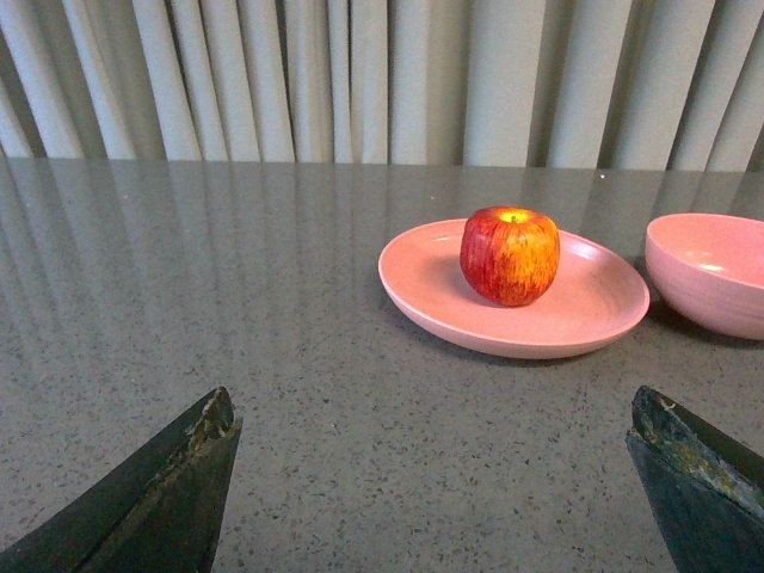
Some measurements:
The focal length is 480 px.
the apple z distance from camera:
316 mm.
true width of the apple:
68 mm.
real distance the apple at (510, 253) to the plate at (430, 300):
70 mm.
